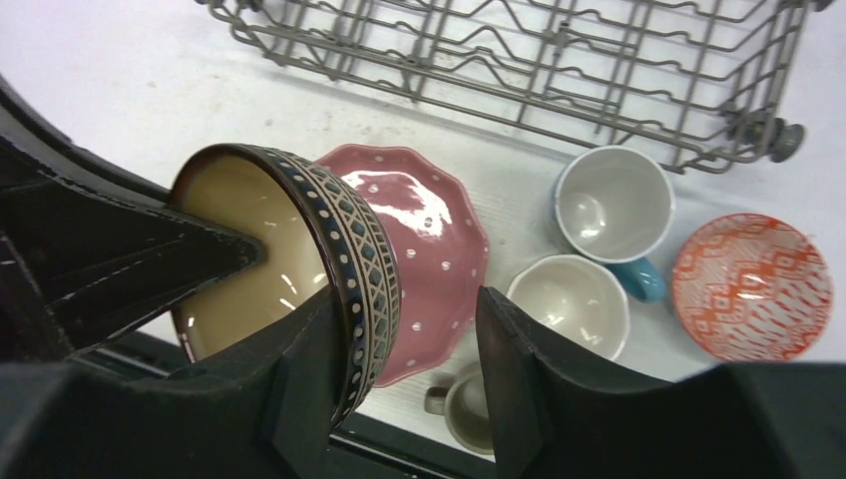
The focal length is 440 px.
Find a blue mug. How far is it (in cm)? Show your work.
Pixel: (612, 194)
Edge pixels: (607, 268), (619, 146)
Size in the image = sqrt((619 - 607)^2 + (268 - 146)^2) = 123 px
Actual size: about 8.7 cm
Depth = focal length * actual size / size in the image = 440 * 8.7 / 123 = 31.1 cm
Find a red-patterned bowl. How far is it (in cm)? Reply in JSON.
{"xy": [753, 294], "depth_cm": 36.8}
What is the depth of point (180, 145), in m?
0.441
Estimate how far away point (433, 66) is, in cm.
41.9
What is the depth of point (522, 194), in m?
0.407
